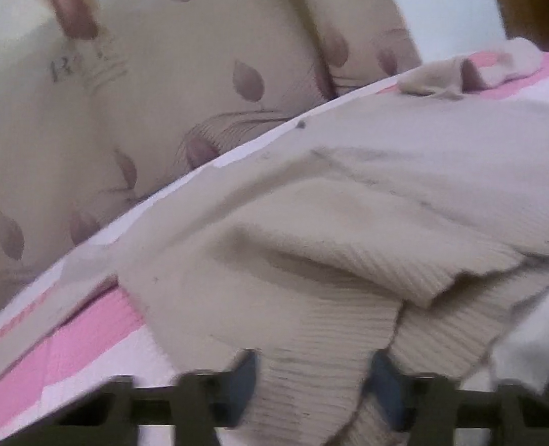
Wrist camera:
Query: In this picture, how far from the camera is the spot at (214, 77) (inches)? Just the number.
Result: 25
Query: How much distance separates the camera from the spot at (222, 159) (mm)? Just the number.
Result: 649
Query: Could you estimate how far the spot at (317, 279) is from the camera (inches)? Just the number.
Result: 10
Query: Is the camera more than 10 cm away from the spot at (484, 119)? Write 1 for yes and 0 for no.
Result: 1
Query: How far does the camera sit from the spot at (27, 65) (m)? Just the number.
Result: 0.51
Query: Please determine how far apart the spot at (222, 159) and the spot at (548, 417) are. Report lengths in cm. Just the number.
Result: 63
